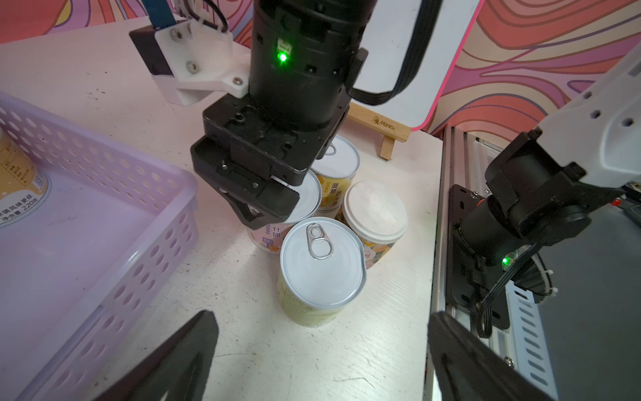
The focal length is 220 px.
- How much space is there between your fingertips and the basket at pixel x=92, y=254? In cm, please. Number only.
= 22.9
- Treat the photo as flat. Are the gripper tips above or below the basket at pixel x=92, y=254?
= below
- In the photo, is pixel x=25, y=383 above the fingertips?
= no
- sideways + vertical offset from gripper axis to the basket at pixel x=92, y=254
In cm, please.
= 20.4 to the left; 4.5 down
